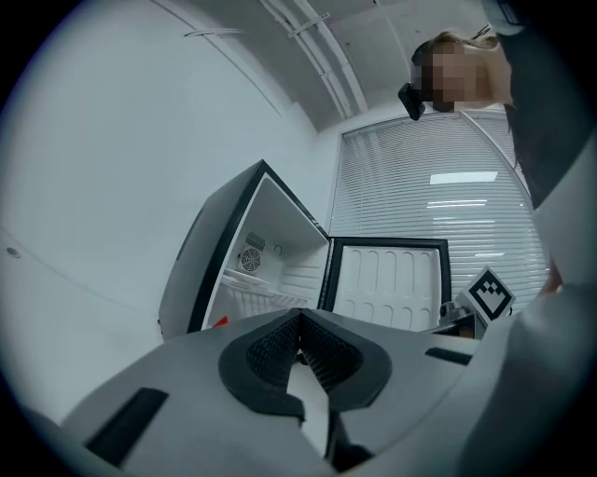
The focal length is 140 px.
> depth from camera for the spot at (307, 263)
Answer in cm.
Estimated at 57.2 cm.
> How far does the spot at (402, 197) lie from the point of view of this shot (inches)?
Around 23.4 in.
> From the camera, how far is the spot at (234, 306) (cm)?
Approximately 43.5 cm.
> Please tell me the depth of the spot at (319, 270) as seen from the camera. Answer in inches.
Around 20.8 in.
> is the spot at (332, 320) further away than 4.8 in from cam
No.
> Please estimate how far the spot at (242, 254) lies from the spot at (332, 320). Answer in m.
Somewhere around 0.441 m.
